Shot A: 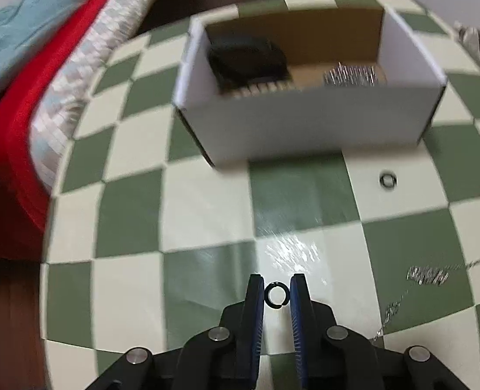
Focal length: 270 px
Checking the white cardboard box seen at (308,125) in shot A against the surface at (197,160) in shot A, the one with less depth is the white cardboard box seen at (308,125) in shot A.
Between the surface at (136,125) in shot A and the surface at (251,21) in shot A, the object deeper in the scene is the surface at (136,125) in shot A.
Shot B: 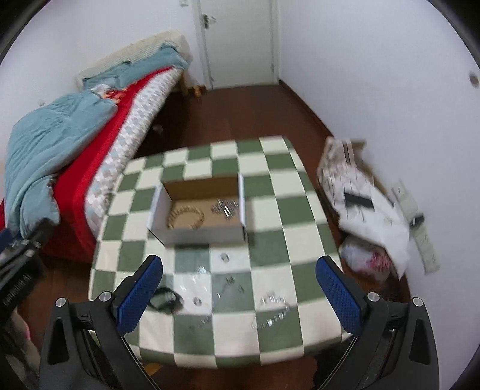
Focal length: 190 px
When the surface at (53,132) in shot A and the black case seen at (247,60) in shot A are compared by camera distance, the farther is the surface at (53,132) in shot A.
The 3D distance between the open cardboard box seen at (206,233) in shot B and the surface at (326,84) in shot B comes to 136.6 cm.
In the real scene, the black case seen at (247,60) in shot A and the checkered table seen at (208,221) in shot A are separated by 14.6 cm, point to point.
